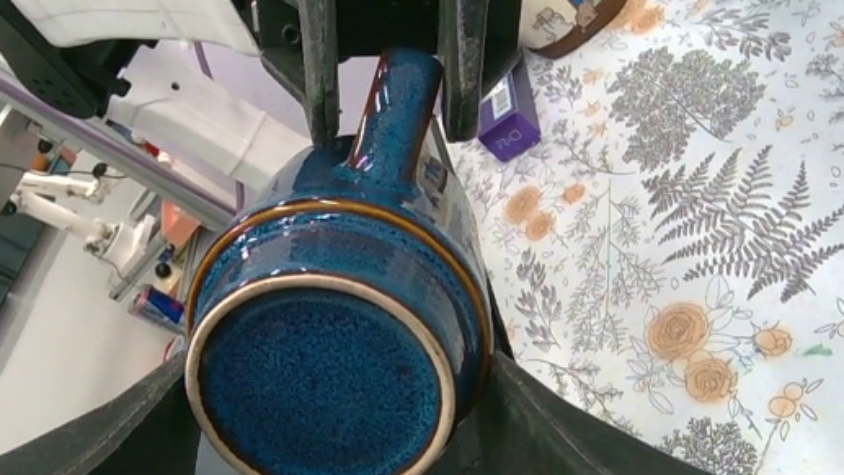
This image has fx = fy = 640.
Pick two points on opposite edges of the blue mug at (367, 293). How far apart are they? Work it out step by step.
True size ≈ 5.7 cm
Edge pixels: (262, 197), (477, 393)
Size in pixels = √((477 - 262)² + (393 - 197)²) = 291 px
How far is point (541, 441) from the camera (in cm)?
9.4
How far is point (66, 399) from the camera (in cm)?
253.3
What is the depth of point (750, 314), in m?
0.373
